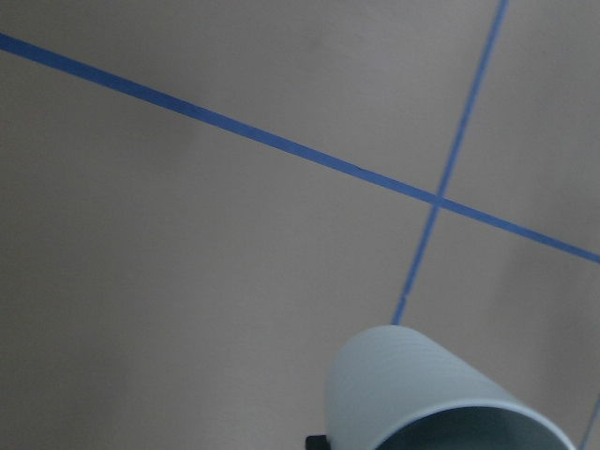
**How far away does point (88, 337) sit from the point where this was shot? Measure in m.**
0.331 m

**How far away does point (418, 39) sit from the point where this was shot? Measure in m.**
0.391 m

**How far away does point (220, 16) sit from the point where this was shot? Measure in m.**
0.329 m

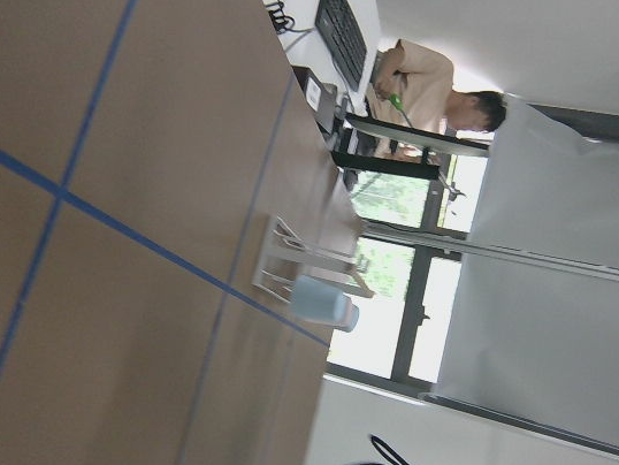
**How far away does point (132, 380) sit from the point where this was shot? Measure in m.**
0.658 m

**How far away does point (302, 290) sit from the point where this was shot? Measure in m.**
0.930 m

**How far away does point (330, 294) sit from the point where this was shot? Measure in m.**
0.921 m

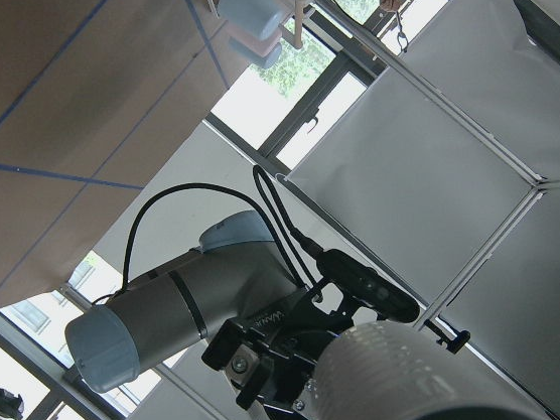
**How far away does point (203, 85) sit from the point where this was shot? Measure in m.**
1.201 m

**How far away does point (6, 287) sit from the point where this was shot? Measure in m.**
1.053 m

**How far away does point (456, 42) sit from the point where this was shot? Measure in m.**
2.830 m

